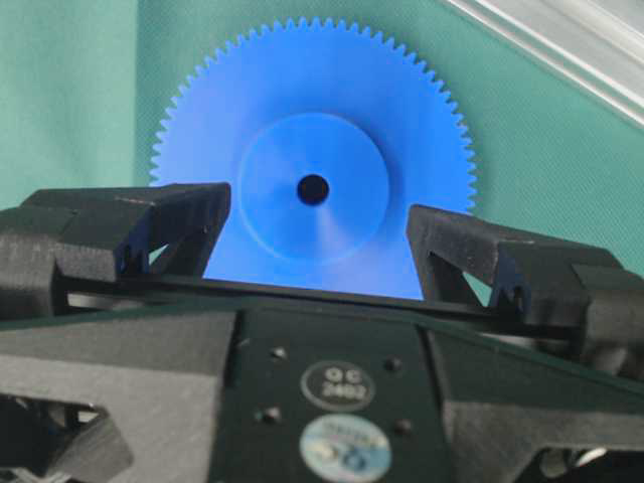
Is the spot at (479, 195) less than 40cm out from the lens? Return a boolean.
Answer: true
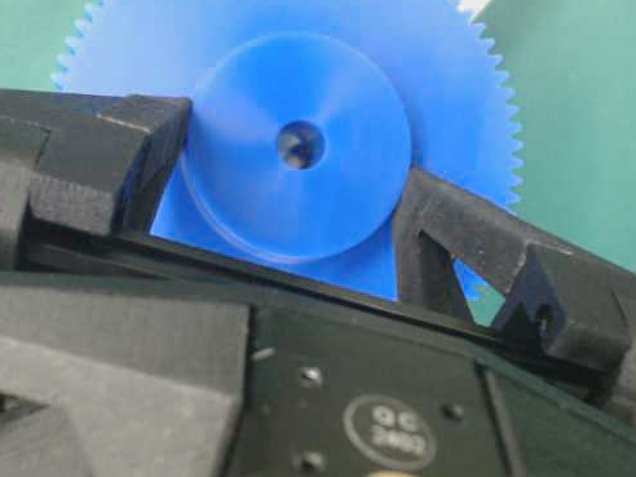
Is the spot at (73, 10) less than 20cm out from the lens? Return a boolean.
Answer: false
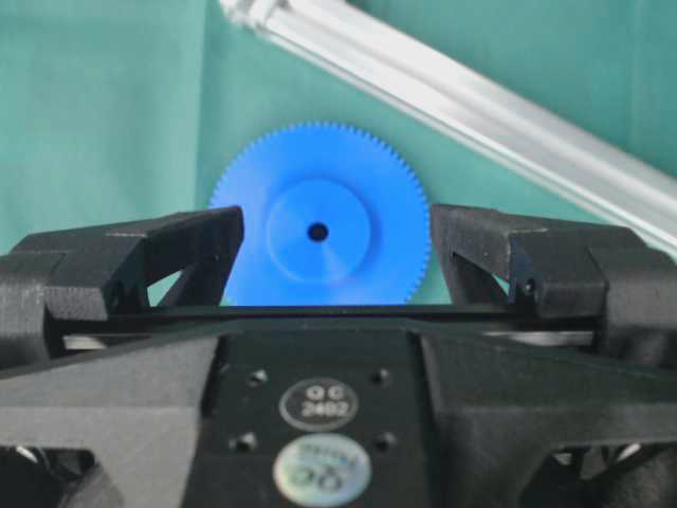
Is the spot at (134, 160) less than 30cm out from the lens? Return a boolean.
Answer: false
